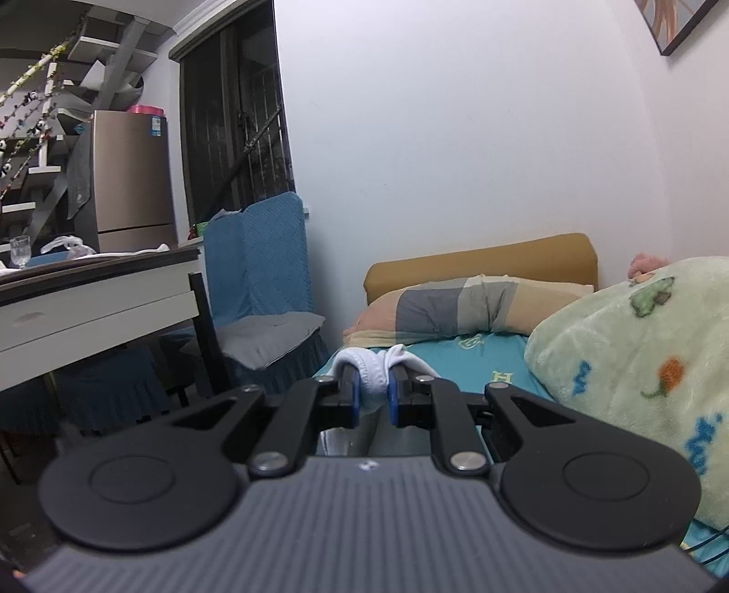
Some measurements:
Input: dist the pillow at (456, 310) to the chair at (260, 283) (centimetres)? Answer in a sentence.
Output: The pillow at (456, 310) and the chair at (260, 283) sit about 88 centimetres from each other.
Input: How far into the scene is point (636, 328), counting from the camera (centimetres)? Answer in a sentence.
Output: Point (636, 328) has a depth from the camera of 34 centimetres.
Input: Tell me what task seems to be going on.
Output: The gripper seems to be handling a piece of pale cloth over the bed.
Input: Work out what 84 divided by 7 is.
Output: 84 divided by 7 is 12.
Input: Please identify which of point (652, 265) and the pale green fleece blanket at (638, 356) is nearest the camera. Answer in a sentence.
Output: Of the two, point (652, 265) and the pale green fleece blanket at (638, 356), the one nearest the camera is the pale green fleece blanket at (638, 356).
Input: What's the z-distance of the bronze fridge at (132, 183) from the camera (centimetres)? Answer in a sentence.
Output: Judging by eye, the bronze fridge at (132, 183) is 154 centimetres from the camera.
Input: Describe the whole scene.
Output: A dark gripper holds pale fabric in front of a bed with a teal sheet, a pillow and a pale green blanket. To the left are a table, chairs with blue covers, a fridge and a staircase. The walls are white, and there is a tall dark window or door opening behind the chairs.
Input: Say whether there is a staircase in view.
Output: Yes, part of a staircase is visible at the upper left.
